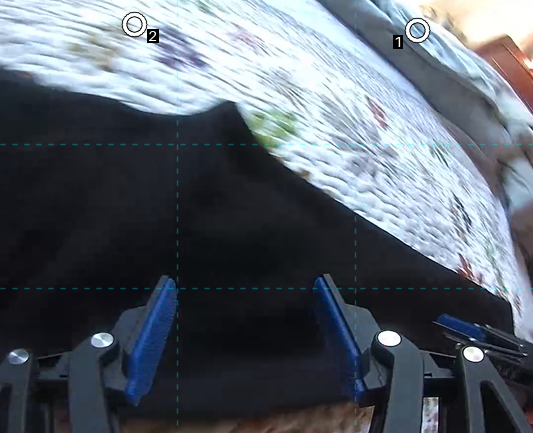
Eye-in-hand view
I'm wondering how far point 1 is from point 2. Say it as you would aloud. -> Ninety-six centimetres
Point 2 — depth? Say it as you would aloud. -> Twenty-five centimetres
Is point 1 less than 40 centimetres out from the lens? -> Nope
